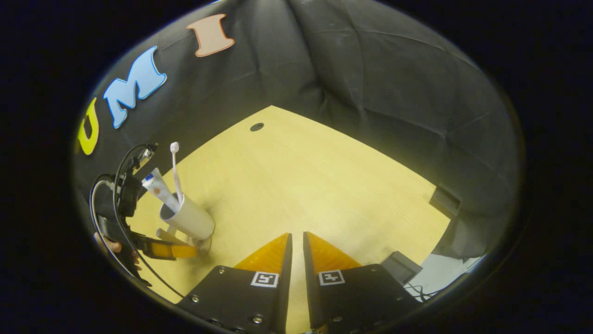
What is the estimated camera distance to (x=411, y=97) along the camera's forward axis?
0.866 ft

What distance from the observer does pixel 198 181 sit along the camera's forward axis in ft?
1.248

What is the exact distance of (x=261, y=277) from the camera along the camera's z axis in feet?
0.200

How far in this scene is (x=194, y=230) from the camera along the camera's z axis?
20.6cm

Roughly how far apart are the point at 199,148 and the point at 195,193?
304 mm

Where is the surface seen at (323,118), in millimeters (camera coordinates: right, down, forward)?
(139, -312, 723)

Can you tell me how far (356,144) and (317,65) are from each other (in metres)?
0.450

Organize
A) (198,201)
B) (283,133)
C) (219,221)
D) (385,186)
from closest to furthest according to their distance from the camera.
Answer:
(385,186) < (219,221) < (198,201) < (283,133)

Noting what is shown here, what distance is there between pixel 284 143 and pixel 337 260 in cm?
35.6

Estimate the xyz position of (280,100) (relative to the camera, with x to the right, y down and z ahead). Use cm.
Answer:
(-7.9, -37.7, 63.2)

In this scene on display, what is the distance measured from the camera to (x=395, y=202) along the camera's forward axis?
0.210m

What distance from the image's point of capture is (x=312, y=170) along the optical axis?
307 mm

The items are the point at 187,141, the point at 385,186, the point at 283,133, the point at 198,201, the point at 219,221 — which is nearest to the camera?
the point at 385,186

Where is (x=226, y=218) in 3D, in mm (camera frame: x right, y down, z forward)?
(-145, 111, 266)

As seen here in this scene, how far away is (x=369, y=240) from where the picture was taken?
18.3 cm

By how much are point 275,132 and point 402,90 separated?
0.417 meters

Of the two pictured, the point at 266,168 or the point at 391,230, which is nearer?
the point at 391,230

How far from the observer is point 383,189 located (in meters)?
0.234

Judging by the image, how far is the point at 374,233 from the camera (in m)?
0.188

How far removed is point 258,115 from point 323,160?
44.9 centimetres

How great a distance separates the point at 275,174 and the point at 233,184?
111 mm

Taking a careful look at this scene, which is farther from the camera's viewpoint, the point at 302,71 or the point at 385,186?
the point at 302,71

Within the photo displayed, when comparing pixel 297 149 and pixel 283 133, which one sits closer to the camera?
pixel 297 149
